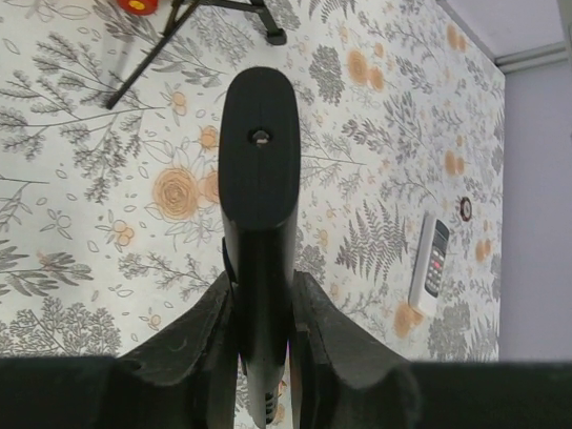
I'm trying to figure out how much farther back pixel (156, 233) is than pixel (246, 162). Any idea, in meters?
Answer:
0.242
I'm trying to figure out how much farther back pixel (143, 27) is than pixel (258, 144). Any idea, in meters?
Answer:
0.239
I'm trying to figure out how much farther back pixel (287, 47) is than pixel (15, 7). Any idea, in meters?
Answer:
0.174
Could you check if pixel (70, 28) is closer to the camera than 0.2m?
Answer:
No
how far is it pixel (143, 27) to pixel (287, 47)
[meters]
Answer:
0.154
